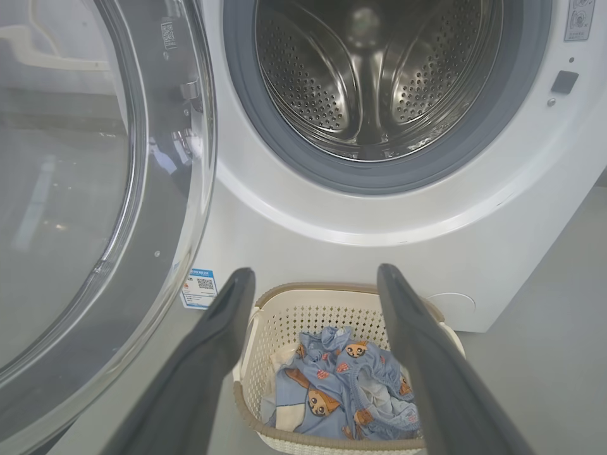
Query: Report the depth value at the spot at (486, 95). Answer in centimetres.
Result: 33.5 centimeters
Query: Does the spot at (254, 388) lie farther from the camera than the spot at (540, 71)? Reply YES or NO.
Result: YES
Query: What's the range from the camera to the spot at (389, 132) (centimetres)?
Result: 40.6 centimeters
